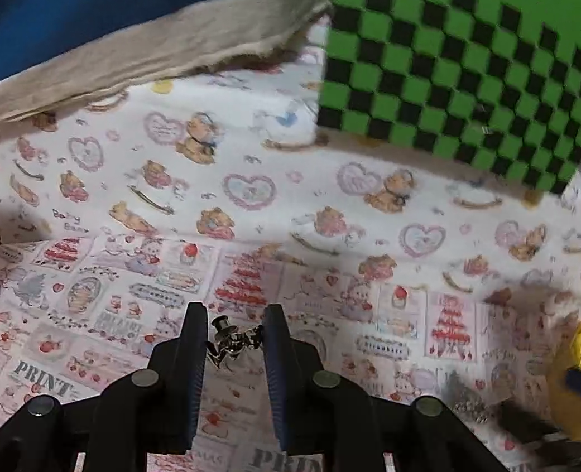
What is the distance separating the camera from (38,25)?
0.432ft

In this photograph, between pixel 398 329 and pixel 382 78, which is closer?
pixel 382 78

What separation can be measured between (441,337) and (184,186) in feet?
0.773

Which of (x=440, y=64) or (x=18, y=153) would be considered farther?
(x=18, y=153)

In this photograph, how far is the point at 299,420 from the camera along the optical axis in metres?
0.069

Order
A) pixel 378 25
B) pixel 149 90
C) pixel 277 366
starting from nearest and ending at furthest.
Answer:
1. pixel 277 366
2. pixel 378 25
3. pixel 149 90

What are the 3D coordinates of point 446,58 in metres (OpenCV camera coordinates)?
(0.079, -0.083, 0.138)

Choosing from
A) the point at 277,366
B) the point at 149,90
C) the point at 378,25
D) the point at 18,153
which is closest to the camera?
the point at 277,366

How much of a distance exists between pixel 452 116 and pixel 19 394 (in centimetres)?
31.4

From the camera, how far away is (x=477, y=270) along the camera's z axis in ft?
0.848

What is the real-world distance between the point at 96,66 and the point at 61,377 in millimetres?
208

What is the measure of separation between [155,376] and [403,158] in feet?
0.609

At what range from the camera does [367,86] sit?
0.156 m

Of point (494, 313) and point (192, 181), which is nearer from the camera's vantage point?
point (192, 181)

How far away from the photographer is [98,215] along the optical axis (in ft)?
0.899

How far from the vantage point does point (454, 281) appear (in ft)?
0.893

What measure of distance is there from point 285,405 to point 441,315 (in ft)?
0.762

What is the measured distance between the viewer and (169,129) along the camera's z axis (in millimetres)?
211

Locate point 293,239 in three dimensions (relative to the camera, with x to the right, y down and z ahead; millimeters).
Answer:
(2, 2, 260)

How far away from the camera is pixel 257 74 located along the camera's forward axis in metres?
0.221

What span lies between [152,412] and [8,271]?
11.20 inches

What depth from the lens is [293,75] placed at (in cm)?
23.3

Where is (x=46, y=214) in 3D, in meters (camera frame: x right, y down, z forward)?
(-0.241, -0.020, 0.277)
